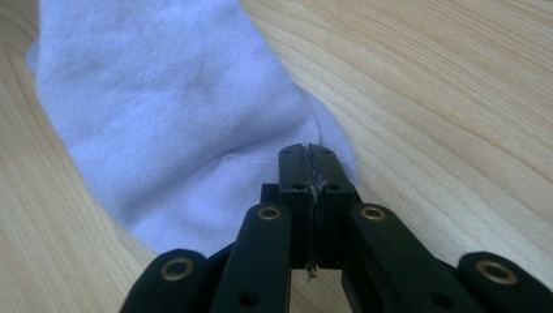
What depth would a depth sensor at the camera report for point (x=277, y=80)? Reply in plain English. The image puts point (x=277, y=80) at a depth of 132 mm.
What depth would a depth sensor at the camera report for point (x=536, y=86)? Reply in plain English. From the viewpoint of this photo, point (x=536, y=86) is 127 mm away.
Could you estimate how far point (x=518, y=205) is from the camera? Reply in plain English. The estimated depth of point (x=518, y=205) from the camera is 110 mm.
